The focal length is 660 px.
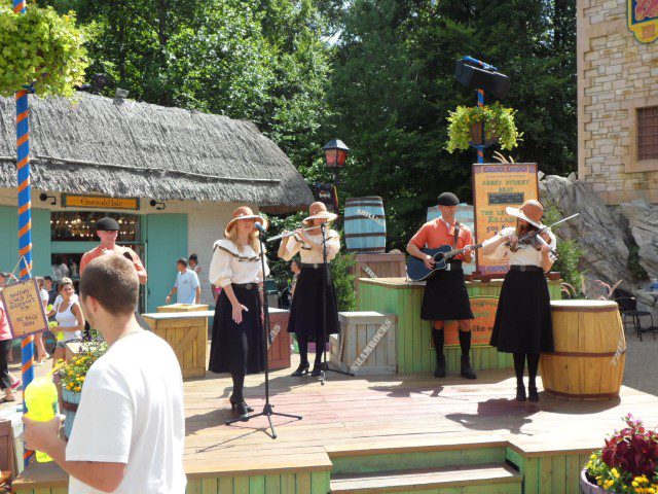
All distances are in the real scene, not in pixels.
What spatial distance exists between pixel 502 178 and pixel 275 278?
12.4 meters

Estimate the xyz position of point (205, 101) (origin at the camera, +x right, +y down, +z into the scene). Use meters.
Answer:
(-3.85, -4.52, 20.48)

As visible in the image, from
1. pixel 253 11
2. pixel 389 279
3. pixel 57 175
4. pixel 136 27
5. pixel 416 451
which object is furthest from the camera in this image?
pixel 253 11

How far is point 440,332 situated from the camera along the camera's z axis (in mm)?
6703

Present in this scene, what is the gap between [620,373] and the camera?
18.7ft

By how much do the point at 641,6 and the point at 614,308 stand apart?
13.6 m

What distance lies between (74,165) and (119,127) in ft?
6.31

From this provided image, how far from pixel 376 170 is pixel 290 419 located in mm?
15156

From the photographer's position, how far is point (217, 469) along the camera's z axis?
4.00 meters

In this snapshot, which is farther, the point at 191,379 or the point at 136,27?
the point at 136,27

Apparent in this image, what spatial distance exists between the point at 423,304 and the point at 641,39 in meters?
13.3

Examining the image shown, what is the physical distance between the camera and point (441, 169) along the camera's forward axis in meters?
19.8

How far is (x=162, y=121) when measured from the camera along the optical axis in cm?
1511

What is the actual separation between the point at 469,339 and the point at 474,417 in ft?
5.17

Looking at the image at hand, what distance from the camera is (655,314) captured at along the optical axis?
14266mm

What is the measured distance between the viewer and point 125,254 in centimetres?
520

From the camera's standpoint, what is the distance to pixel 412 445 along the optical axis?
4.48 metres

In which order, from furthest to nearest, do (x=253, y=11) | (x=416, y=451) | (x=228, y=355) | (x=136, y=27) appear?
(x=253, y=11) → (x=136, y=27) → (x=228, y=355) → (x=416, y=451)

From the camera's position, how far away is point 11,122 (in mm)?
12227

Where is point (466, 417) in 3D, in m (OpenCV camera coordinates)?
(1.08, 1.35, 5.21)

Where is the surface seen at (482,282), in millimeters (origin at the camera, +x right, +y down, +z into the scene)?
(1670, 385, 7164)

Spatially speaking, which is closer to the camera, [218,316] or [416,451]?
[416,451]

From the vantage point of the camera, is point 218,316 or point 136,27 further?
point 136,27
